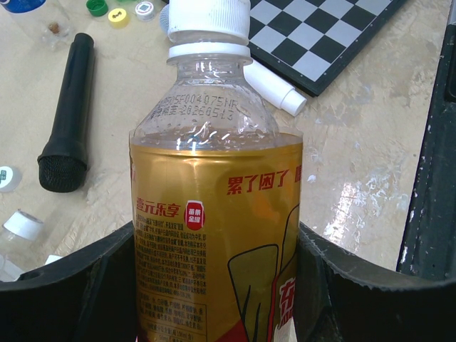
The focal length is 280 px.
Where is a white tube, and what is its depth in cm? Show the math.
Position in the image: (278, 92)
Opposite edges: (265, 99), (280, 78)
Apparent span = √((280 − 265)² + (99 − 78)²) = 26 px
True span ≈ 3.0 cm
Distance from the camera = focal length × true span / apparent span = 280 × 3.0 / 26 = 32.3 cm
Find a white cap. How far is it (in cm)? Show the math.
Position in the image: (10, 174)
Opposite edges: (10, 167), (10, 191)
Apparent span = 191 − 167 = 24 px
True span ≈ 2.9 cm
Distance from the camera = focal length × true span / apparent span = 280 × 2.9 / 24 = 33.8 cm
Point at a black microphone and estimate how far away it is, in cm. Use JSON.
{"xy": [62, 160], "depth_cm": 29.8}
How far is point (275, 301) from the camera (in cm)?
10.0
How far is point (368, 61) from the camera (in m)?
0.372
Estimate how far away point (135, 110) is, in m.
0.367
